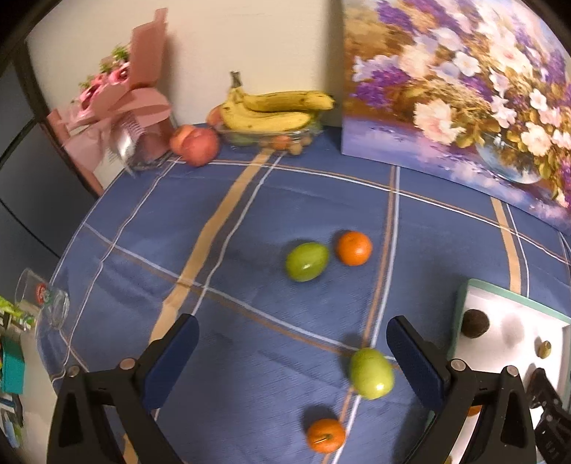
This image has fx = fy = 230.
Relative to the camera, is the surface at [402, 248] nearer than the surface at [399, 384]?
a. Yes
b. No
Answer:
b. No
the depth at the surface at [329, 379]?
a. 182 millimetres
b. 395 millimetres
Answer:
a. 182 millimetres
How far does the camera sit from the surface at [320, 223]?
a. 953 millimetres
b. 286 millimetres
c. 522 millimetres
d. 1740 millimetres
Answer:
b. 286 millimetres
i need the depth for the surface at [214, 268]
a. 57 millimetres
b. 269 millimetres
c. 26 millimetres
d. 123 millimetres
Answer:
b. 269 millimetres
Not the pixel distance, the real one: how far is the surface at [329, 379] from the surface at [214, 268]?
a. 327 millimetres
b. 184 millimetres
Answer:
b. 184 millimetres
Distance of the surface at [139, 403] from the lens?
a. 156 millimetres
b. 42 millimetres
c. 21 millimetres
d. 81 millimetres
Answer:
b. 42 millimetres
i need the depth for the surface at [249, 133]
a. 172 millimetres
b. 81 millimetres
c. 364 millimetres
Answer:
c. 364 millimetres
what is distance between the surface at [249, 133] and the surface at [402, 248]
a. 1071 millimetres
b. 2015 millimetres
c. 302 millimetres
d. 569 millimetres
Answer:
c. 302 millimetres
